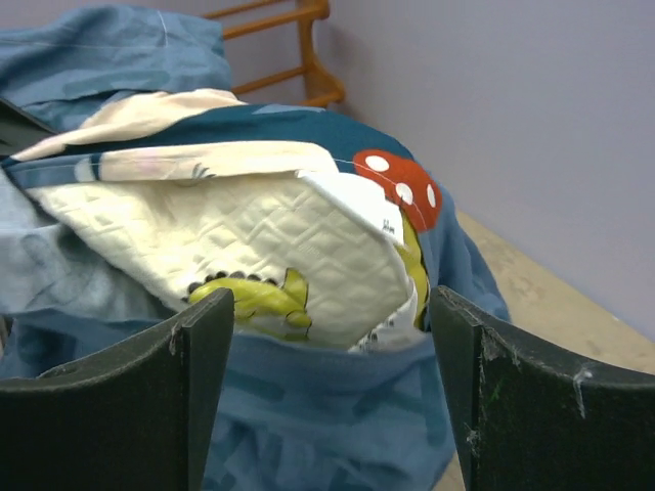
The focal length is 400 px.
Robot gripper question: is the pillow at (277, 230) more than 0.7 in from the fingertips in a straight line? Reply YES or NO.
YES

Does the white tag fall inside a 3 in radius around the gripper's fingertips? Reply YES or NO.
YES

